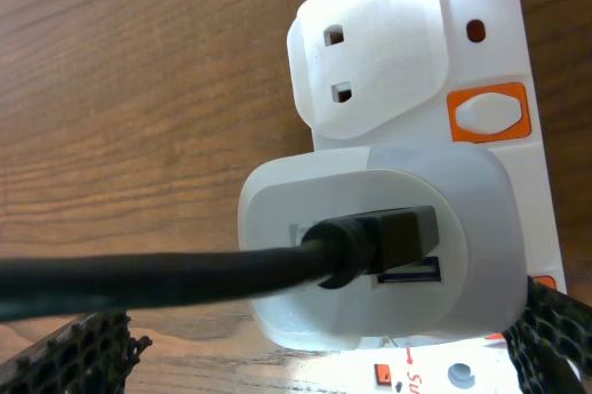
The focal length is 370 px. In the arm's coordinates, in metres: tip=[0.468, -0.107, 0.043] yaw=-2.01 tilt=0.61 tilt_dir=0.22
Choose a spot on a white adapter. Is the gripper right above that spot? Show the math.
White adapter: pixel (417, 307)
Where the gripper would land: (298, 322)
Gap right in the image ≈ 0.030 m
Gap up in the image ≈ 0.009 m
Image right, in the arm's axes = (cos(yaw), sin(yaw)) = (cos(-2.01), sin(-2.01)) = (-0.425, -0.905)
Image up, in the arm's axes = (-sin(yaw), cos(yaw)) = (0.905, -0.425)
Move = gap right * image right + gap up * image up = 0.030 * (-0.425, -0.905) + 0.009 * (0.905, -0.425) = (-0.005, -0.031) m
Target = tip + move = (0.468, -0.107) + (-0.005, -0.031) = (0.463, -0.138) m
Length of the move = sqrt((-0.005)^2 + (-0.031)^2) = 0.031 m
Lined up (within 0.02 m)? 0.031 >= 0.02, so no
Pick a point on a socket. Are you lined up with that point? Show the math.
Socket: pixel (503, 51)
Where the gripper would land: (298, 322)
Gap right in the image ≈ 0.051 m
Gap up in the image ≈ 0.073 m
Image right, in the arm's axes = (cos(yaw), sin(yaw)) = (cos(-2.01), sin(-2.01)) = (-0.425, -0.905)
Image up, in the arm's axes = (-sin(yaw), cos(yaw)) = (0.905, -0.425)
Move = gap right * image right + gap up * image up = 0.051 * (-0.425, -0.905) + 0.073 * (0.905, -0.425) = (0.044, -0.077) m
Target = tip + move = (0.468, -0.107) + (0.044, -0.077) = (0.512, -0.184) m
Length of the move = sqrt(0.044^2 + (-0.077)^2) = 0.089 m
Lined up (within 0.02 m)? 0.089 >= 0.02, so no
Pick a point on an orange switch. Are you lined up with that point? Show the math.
Orange switch: pixel (488, 112)
Where the gripper would land: (298, 322)
Gap right in the image ≈ 0.047 m
Gap up in the image ≈ 0.056 m
Image right, in the arm's axes = (cos(yaw), sin(yaw)) = (cos(-2.01), sin(-2.01)) = (-0.425, -0.905)
Image up, in the arm's axes = (-sin(yaw), cos(yaw)) = (0.905, -0.425)
Move = gap right * image right + gap up * image up = 0.047 * (-0.425, -0.905) + 0.056 * (0.905, -0.425) = (0.031, -0.066) m
Target = tip + move = (0.468, -0.107) + (0.031, -0.066) = (0.499, -0.173) m
Length of the move = sqrt(0.031^2 + (-0.066)^2) = 0.073 m
Lined up (within 0.02 m)? 0.073 >= 0.02, so no
